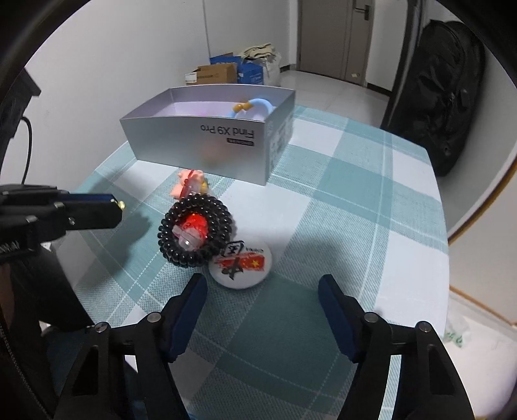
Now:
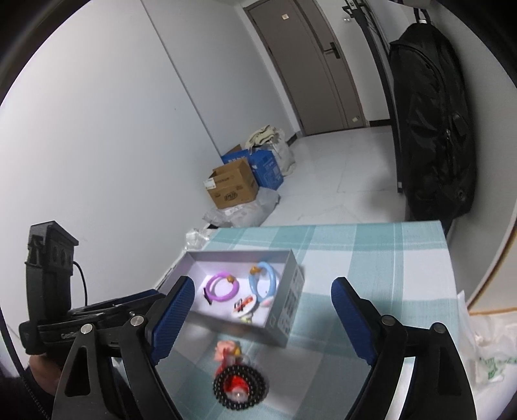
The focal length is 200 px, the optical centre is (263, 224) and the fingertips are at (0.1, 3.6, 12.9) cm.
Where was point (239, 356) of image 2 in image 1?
[204, 187]
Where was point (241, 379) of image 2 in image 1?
[200, 218]
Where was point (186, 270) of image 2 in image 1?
[158, 110]
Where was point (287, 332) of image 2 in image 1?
[271, 166]
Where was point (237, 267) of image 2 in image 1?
[221, 107]
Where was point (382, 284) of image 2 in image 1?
[372, 161]
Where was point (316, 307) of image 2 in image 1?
[303, 157]
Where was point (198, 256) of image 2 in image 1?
[179, 94]
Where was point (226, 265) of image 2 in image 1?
[209, 104]
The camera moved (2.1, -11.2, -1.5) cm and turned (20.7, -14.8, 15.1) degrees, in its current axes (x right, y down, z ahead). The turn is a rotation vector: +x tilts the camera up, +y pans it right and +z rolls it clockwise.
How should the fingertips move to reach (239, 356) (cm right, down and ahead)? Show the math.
Match in image 1: (204, 187)
Lens distortion: too large to triangulate
Depth ≈ 18.9 cm
Right of the camera ≈ -2.7 cm
Down from the camera ≈ 14.9 cm
Offset = (right, down, depth) - fingertips = (-2.7, 14.9, 18.9) - (0.1, 3.6, 12.9) = (-2.8, 11.3, 6.0) cm
Would closing now pinch that exact spot? no
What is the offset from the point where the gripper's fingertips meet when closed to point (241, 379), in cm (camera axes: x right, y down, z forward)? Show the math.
Match in image 1: (200, 218)
Lens distortion: too large to triangulate
Depth ≈ 15.9 cm
Right of the camera ≈ -2.3 cm
Down from the camera ≈ 16.0 cm
Offset = (right, down, depth) - fingertips = (-2.3, 16.0, 15.9) - (0.1, 3.6, 12.9) = (-2.4, 12.4, 3.0) cm
Would closing now pinch that exact spot? no
